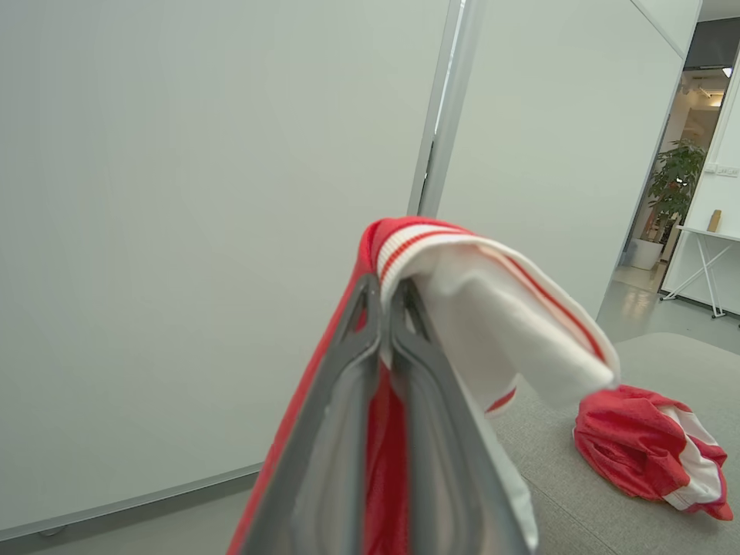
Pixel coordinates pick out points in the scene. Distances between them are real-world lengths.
Distance between pixel (x=371, y=52) and pixel (x=186, y=435) please That's roughly 695 millimetres.
How much distance separates the camera from pixel (x=711, y=282)? 3314 millimetres from the camera.
Depth of pixel (x=716, y=200) from the viewer? Around 3256 millimetres.
